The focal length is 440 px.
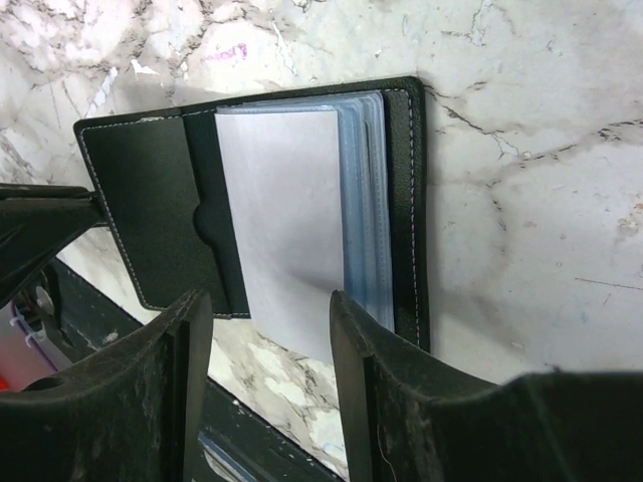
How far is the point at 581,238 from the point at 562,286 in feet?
0.05

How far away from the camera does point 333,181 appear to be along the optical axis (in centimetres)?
14.4

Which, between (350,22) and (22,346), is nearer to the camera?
(350,22)

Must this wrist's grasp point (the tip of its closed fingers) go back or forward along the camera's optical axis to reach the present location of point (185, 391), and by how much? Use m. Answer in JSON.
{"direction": "back", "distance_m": 0.042}

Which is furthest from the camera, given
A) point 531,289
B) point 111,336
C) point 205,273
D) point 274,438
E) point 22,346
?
point 22,346

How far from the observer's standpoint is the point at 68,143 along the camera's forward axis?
0.27 meters

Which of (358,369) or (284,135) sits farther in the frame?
(284,135)

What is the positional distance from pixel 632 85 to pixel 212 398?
265 mm

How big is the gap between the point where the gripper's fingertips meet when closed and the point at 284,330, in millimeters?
44

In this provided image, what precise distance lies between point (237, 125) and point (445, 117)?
72 mm

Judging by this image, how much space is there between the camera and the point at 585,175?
4.62 inches

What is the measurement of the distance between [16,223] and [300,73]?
156 millimetres

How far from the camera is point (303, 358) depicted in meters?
0.21

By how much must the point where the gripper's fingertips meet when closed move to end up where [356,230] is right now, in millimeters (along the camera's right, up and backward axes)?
(29, 23, 0)

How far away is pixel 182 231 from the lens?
195 mm

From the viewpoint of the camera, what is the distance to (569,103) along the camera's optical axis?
11.3 cm

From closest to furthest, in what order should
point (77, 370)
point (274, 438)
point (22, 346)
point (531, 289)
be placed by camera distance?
point (77, 370) < point (531, 289) < point (274, 438) < point (22, 346)

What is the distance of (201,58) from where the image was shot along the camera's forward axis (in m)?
0.18

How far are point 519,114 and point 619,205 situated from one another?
1.32 inches

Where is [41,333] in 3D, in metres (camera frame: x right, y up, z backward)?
(-0.302, -0.100, -0.443)

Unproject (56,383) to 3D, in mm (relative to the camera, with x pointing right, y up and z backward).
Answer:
(-45, -24, -70)

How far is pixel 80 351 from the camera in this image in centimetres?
38.5

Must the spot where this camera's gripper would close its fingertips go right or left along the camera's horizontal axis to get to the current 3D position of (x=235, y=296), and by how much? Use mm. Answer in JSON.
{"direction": "left", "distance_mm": 23}

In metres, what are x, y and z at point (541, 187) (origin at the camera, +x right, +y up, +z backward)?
(0.060, 0.015, -0.124)

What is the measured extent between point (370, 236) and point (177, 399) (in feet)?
0.26

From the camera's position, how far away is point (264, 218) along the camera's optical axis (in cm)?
16.8
